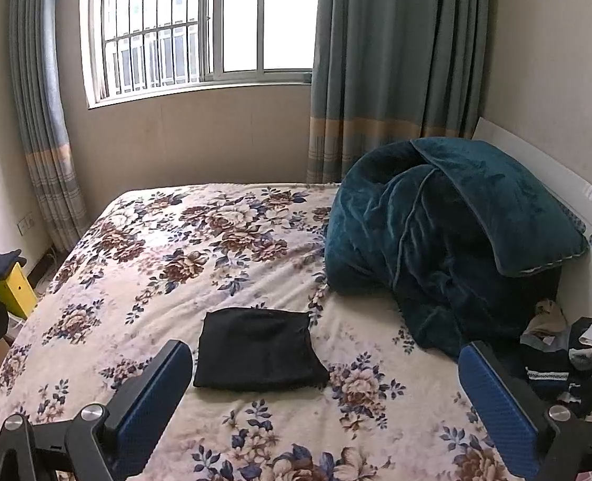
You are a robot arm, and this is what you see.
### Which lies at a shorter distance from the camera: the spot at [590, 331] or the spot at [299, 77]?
spot at [590, 331]

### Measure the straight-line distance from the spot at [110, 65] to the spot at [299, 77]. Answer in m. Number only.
1.2

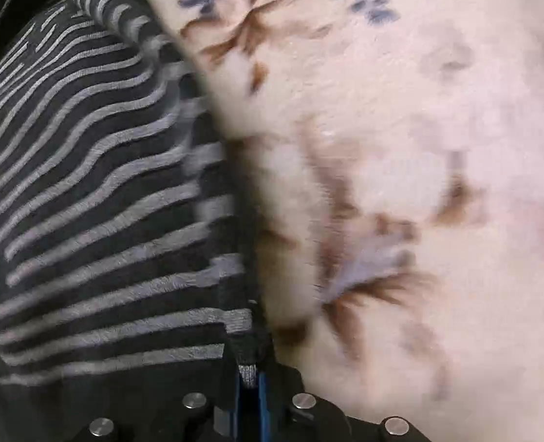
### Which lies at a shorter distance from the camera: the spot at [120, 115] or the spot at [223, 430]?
spot at [223, 430]

